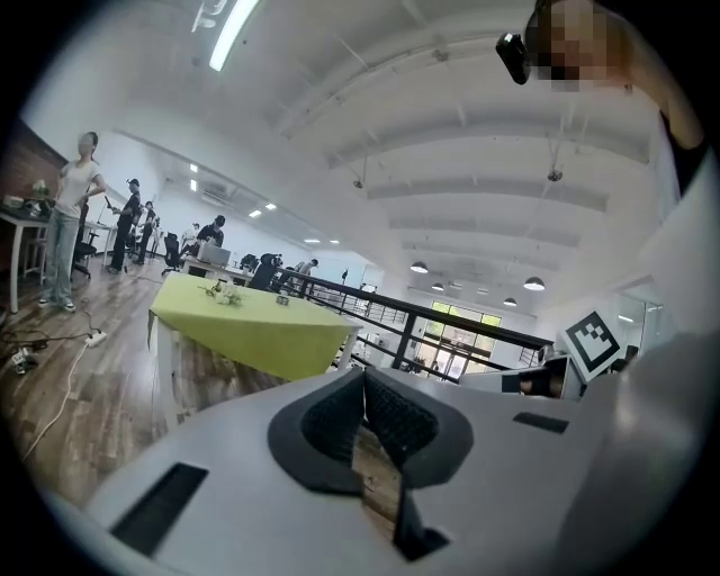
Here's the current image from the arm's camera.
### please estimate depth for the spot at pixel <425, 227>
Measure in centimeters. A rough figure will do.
475 centimeters.

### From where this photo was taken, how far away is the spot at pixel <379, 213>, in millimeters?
5081 millimeters.

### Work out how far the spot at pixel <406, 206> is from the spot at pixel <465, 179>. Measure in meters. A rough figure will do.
1.79 meters.

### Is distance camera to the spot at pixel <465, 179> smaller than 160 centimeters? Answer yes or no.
No.

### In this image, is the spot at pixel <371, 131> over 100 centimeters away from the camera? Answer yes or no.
Yes.

